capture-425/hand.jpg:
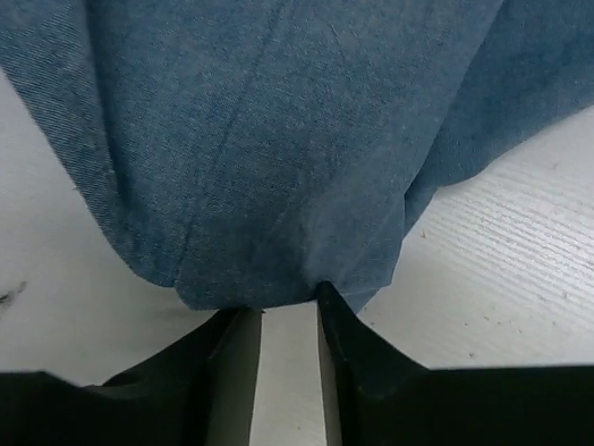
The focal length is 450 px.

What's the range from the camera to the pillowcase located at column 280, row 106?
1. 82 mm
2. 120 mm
2. 120 mm
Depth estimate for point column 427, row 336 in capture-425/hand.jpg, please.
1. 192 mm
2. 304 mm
1. 192 mm
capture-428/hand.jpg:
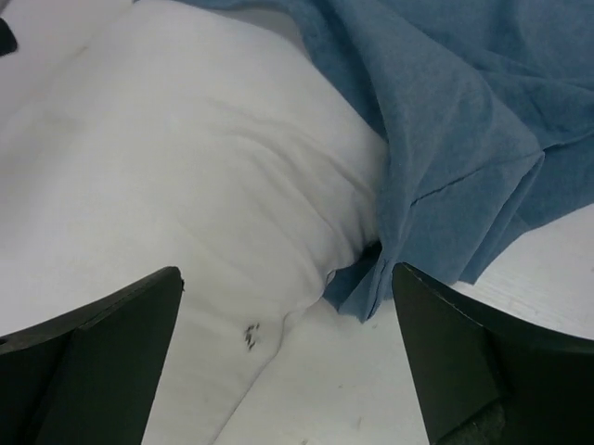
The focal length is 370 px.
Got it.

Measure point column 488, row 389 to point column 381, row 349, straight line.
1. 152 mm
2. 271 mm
2. 271 mm
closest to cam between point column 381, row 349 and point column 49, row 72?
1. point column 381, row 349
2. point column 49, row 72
1. point column 381, row 349
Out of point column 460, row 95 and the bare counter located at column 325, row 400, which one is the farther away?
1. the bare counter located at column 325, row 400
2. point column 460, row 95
1. the bare counter located at column 325, row 400
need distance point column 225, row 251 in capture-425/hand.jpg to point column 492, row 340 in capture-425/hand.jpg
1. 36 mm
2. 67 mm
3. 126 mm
3. 126 mm
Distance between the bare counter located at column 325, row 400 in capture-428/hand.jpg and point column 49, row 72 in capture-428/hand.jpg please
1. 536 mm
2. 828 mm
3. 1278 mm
1. 536 mm
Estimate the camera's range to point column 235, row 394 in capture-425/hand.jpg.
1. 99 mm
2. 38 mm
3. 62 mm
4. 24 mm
1. 99 mm
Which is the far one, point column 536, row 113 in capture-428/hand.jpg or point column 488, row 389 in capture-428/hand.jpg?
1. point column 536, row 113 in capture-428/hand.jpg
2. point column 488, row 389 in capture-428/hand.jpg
1. point column 536, row 113 in capture-428/hand.jpg
